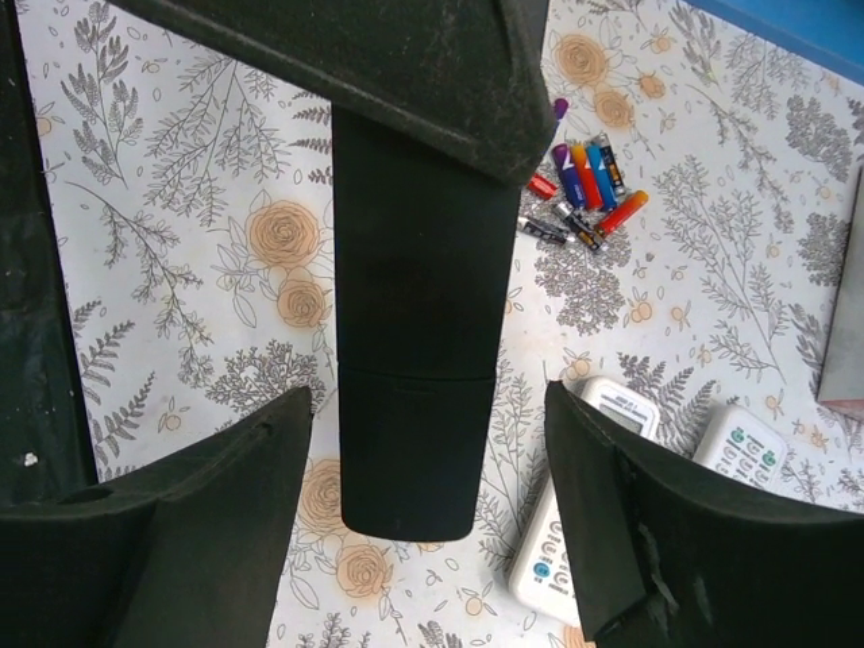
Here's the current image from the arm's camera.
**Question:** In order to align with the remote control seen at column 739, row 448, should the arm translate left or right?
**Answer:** right

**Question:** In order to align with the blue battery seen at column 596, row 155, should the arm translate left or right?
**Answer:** right

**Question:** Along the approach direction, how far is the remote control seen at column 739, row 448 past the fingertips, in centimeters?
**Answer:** approximately 6.7 centimeters

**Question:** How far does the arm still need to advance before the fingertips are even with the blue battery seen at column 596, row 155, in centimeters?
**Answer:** approximately 22.5 centimeters

